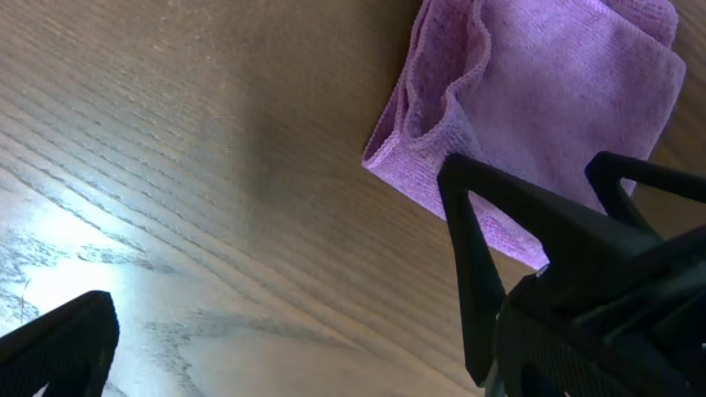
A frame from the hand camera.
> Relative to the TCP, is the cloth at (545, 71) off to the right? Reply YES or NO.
YES
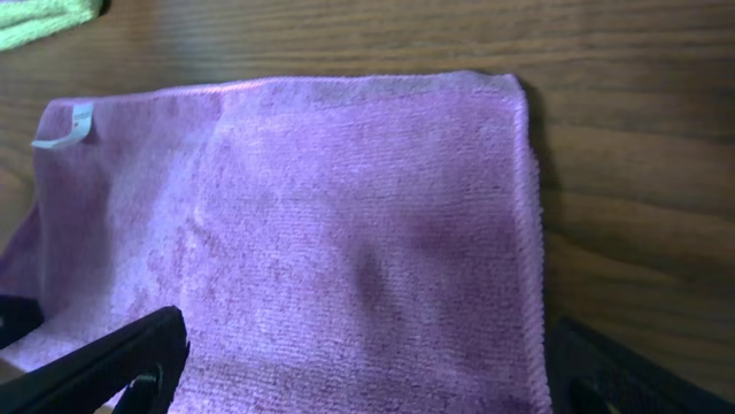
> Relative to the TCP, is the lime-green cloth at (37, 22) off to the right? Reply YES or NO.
NO
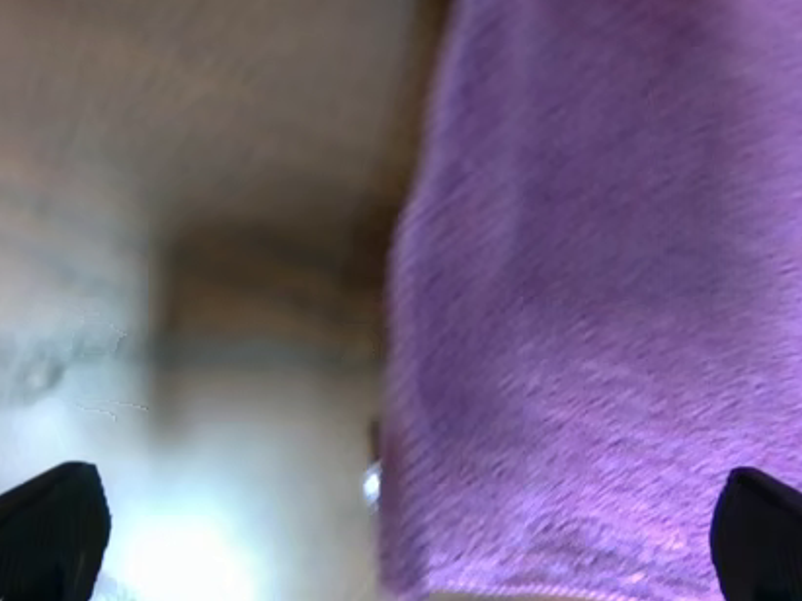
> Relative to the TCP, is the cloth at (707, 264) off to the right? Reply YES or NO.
YES
